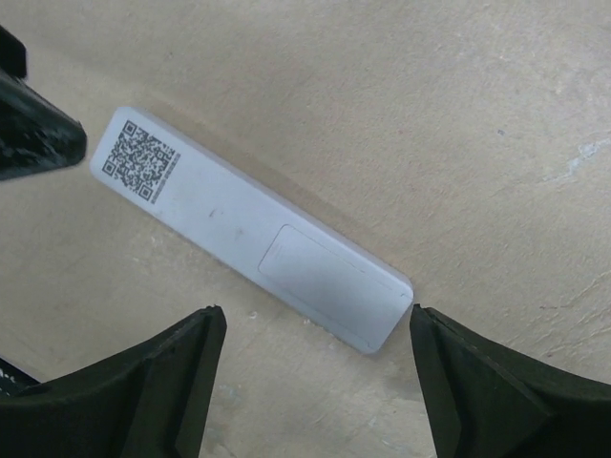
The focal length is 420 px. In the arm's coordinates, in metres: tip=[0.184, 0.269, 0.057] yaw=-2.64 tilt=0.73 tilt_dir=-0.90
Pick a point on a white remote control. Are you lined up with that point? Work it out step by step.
White remote control: at (264, 238)
Spot straight below the gripper: (325, 293)
Offset right in the image: about -0.026 m
Offset up in the image: about 0.022 m
Image right, in the arm's axes = (cos(yaw), sin(yaw)) = (cos(-2.64), sin(-2.64)) = (-0.877, -0.481)
Image up, in the arm's axes = (-sin(yaw), cos(yaw)) = (0.481, -0.877)
Move = offset right * image right + offset up * image up = -0.026 * (-0.877, -0.481) + 0.022 * (0.481, -0.877) = (0.033, -0.007) m
Target = tip + move = (0.184, 0.269) + (0.033, -0.007) = (0.217, 0.262) m
Distance to move = sqrt(0.033^2 + (-0.007)^2) = 0.034 m
Lined up (within 0.02 m)? 0.034 >= 0.02, so no
